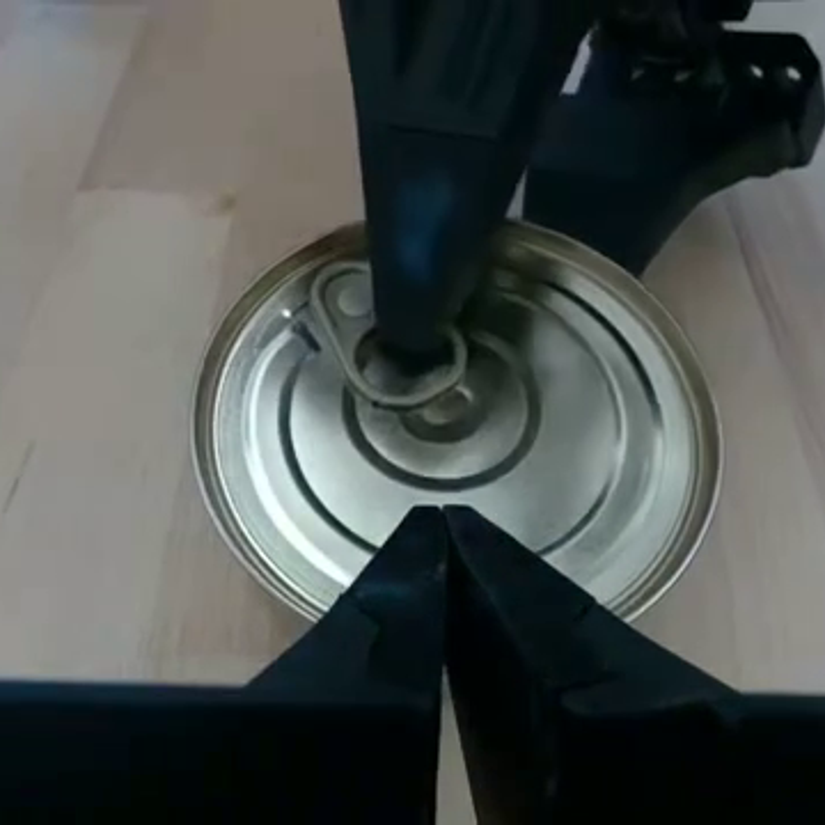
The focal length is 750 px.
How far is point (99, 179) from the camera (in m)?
0.191
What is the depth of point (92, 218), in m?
0.183
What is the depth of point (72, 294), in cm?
17.1
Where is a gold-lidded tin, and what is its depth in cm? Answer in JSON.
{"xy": [583, 461], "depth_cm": 12.2}
